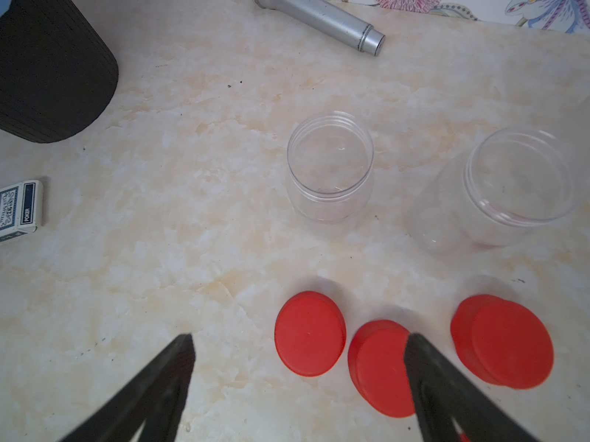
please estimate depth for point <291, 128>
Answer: Point <291, 128> sits about 0.328 meters away.
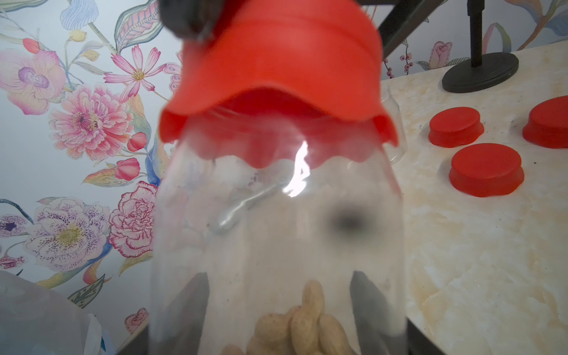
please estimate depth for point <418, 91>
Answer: Point <418, 91> sits about 0.489 meters away.
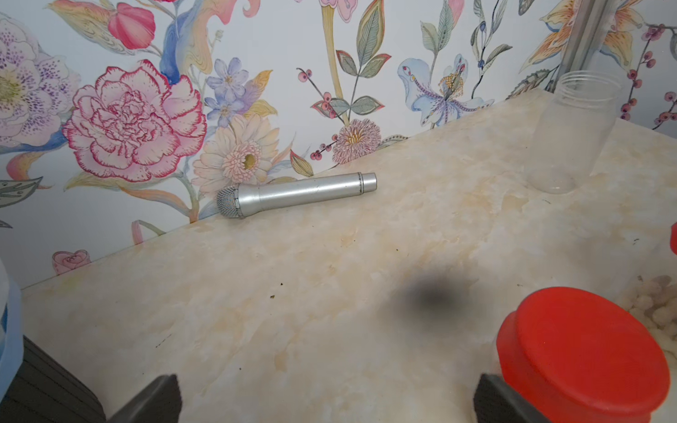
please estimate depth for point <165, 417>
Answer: Point <165, 417> sits about 0.087 meters away.
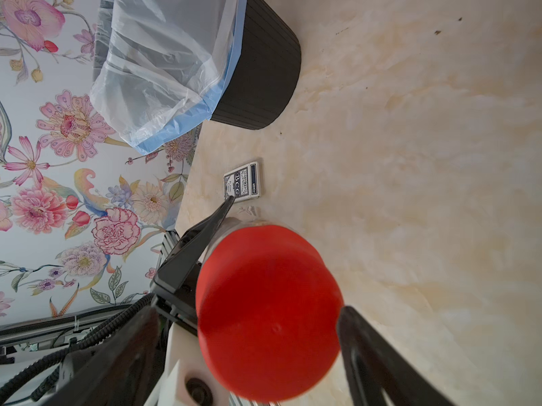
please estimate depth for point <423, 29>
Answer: Point <423, 29> sits about 0.271 meters away.
